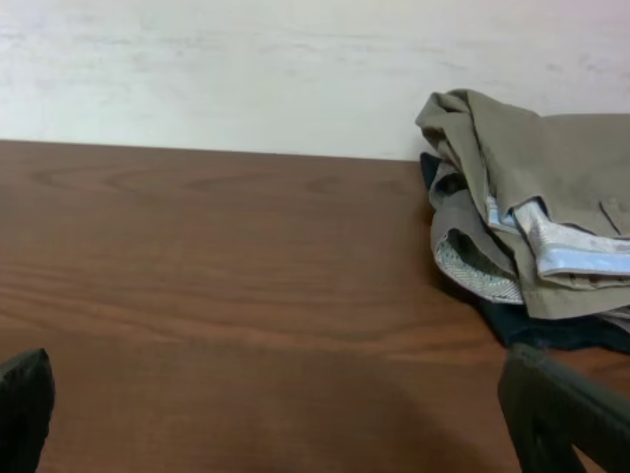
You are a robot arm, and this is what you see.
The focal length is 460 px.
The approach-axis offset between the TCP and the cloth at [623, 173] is 0.30 m.
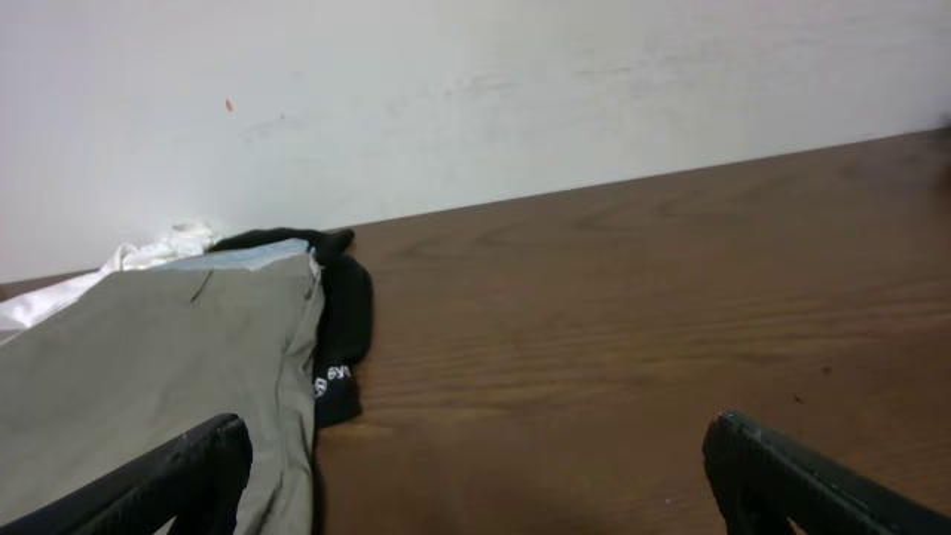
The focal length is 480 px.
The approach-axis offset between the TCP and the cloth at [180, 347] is 0.25 m.
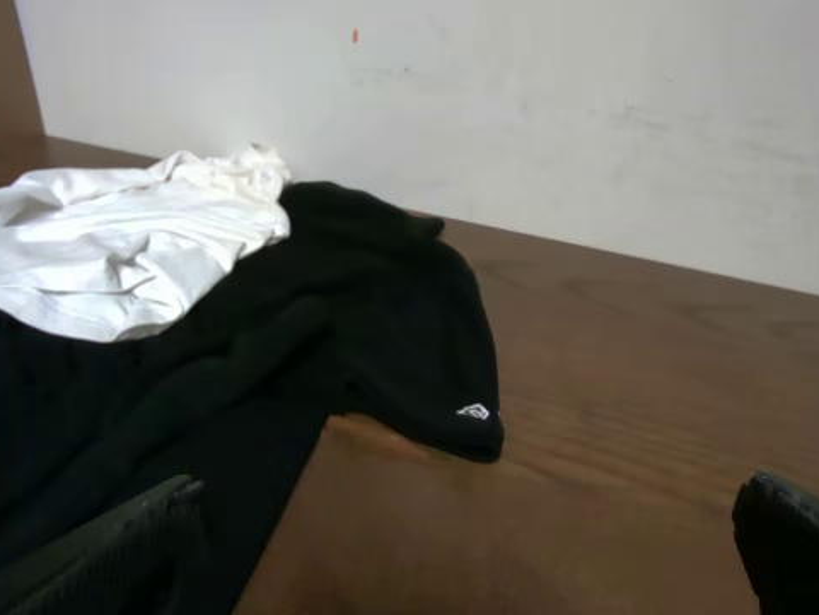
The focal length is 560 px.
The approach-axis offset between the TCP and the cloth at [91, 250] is 0.27 m.
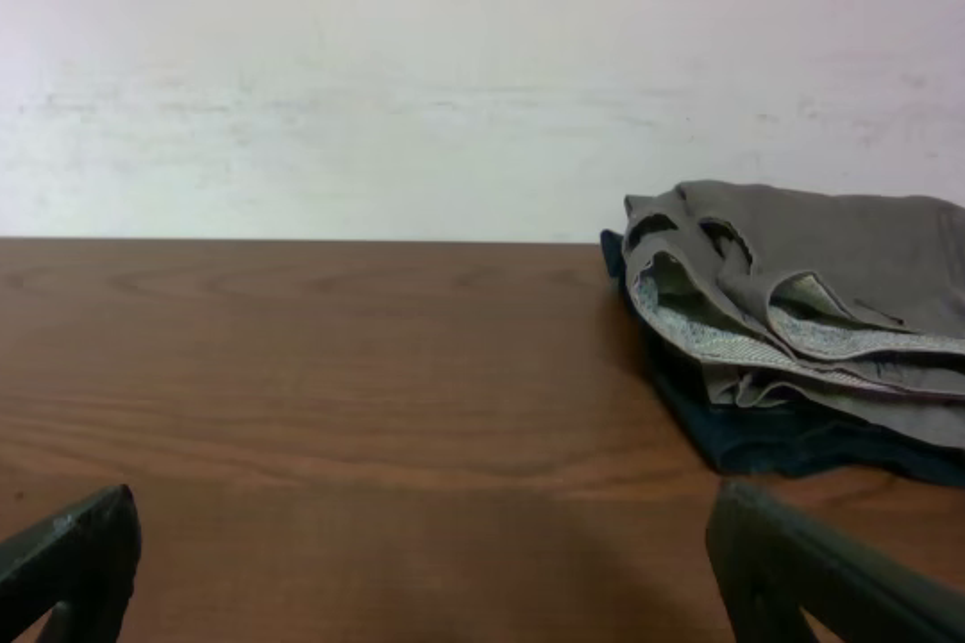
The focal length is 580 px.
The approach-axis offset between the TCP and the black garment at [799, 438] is 0.19 m.
